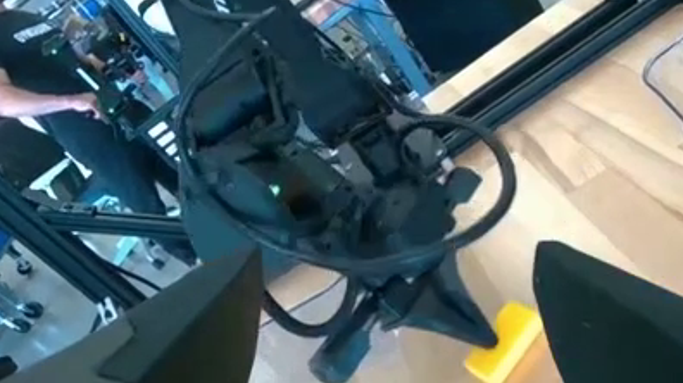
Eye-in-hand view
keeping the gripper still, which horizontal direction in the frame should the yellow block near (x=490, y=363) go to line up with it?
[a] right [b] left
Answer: [b] left
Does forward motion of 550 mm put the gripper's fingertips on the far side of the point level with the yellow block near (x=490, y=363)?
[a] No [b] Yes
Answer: [b] Yes
